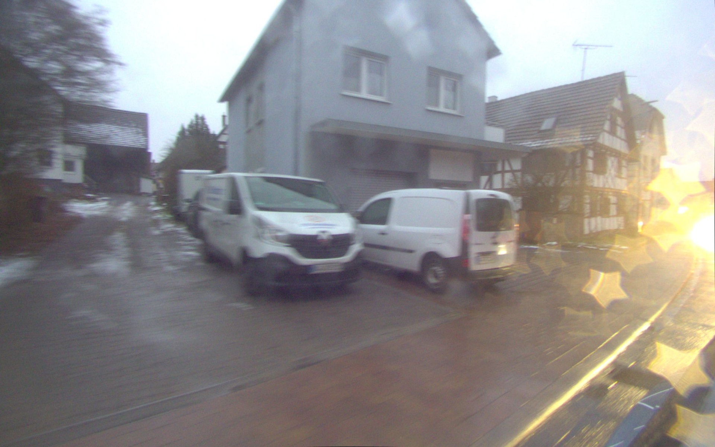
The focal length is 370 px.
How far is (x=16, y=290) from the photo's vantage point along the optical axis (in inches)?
218

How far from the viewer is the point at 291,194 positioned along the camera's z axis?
6.76m

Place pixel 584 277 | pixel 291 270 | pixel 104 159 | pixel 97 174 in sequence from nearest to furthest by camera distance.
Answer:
pixel 291 270 → pixel 584 277 → pixel 104 159 → pixel 97 174

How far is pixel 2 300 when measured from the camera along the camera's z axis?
5011 mm

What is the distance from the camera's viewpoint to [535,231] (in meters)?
17.6

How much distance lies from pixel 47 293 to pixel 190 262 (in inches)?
113

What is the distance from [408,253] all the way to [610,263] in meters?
7.93

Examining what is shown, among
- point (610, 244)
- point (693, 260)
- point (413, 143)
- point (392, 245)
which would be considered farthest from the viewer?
point (610, 244)

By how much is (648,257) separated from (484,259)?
10242 mm

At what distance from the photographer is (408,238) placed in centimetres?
686

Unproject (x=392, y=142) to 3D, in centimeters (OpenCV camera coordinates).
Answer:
(116, -216, 1076)

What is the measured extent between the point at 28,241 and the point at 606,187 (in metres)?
24.8

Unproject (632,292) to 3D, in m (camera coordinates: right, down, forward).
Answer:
(5.29, 1.33, 7.00)

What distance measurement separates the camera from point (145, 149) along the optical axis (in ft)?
141

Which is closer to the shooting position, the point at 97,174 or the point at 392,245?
the point at 392,245

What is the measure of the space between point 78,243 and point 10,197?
1.98m

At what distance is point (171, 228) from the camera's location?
47.8ft

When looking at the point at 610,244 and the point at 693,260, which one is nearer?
the point at 693,260

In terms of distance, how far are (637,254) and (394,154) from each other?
10.0 metres

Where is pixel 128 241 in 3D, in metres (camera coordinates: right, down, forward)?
(-6.66, 0.65, 10.98)

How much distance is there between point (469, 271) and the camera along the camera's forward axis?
599 centimetres

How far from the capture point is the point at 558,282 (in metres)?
7.59

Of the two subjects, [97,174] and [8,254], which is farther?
[97,174]
